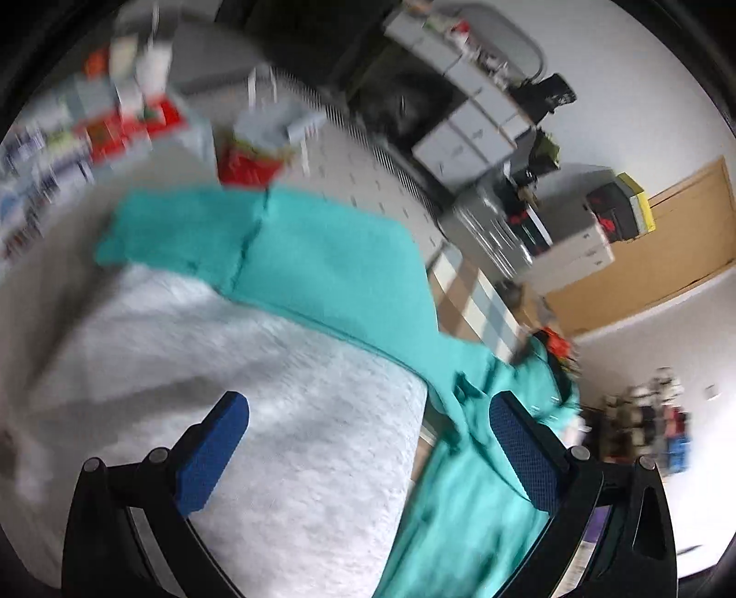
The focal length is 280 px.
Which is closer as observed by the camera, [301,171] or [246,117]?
[246,117]

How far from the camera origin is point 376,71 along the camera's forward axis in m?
1.220

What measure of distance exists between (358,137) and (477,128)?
0.589 meters

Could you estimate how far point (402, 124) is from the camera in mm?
1233

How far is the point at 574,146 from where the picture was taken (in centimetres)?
109.2

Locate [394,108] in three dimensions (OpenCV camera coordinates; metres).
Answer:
(0.148, -1.038, 1.160)

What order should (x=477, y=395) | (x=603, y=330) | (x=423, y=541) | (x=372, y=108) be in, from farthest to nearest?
(x=603, y=330), (x=372, y=108), (x=477, y=395), (x=423, y=541)

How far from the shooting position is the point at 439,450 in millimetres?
307

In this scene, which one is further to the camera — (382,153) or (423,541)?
(382,153)

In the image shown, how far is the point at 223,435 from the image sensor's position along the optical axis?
0.084m

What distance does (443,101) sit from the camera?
3.648ft

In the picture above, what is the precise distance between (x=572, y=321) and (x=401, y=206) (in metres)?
1.808

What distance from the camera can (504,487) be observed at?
14.06 inches

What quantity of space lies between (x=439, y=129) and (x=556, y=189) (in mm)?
878

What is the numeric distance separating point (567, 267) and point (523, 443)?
1564 millimetres

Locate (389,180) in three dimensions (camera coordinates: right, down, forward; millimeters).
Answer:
(112, -621, 1216)

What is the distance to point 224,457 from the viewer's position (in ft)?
0.273
